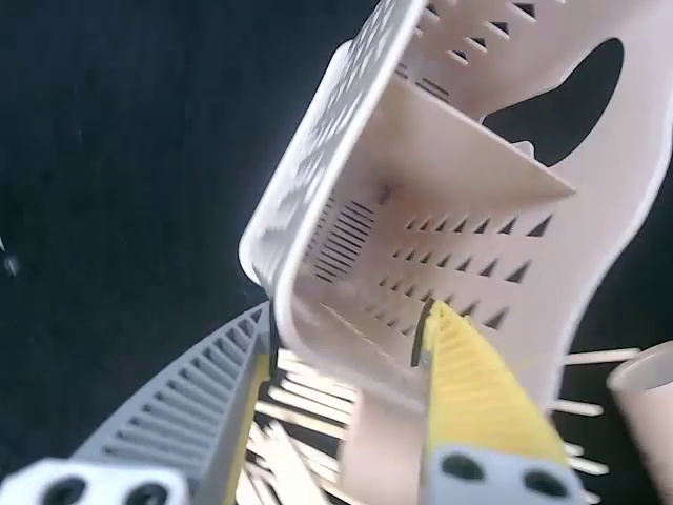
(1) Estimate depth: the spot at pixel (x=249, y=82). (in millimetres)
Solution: about 267 millimetres
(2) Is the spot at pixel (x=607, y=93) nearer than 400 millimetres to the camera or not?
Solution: yep
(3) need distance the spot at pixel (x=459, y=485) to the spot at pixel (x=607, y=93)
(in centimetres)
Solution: about 28.4 centimetres
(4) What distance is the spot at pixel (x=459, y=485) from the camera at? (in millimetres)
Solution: about 73 millimetres
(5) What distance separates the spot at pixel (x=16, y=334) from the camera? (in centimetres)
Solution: about 25.5 centimetres
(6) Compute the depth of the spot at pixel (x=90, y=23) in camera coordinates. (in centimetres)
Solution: about 26.1 centimetres
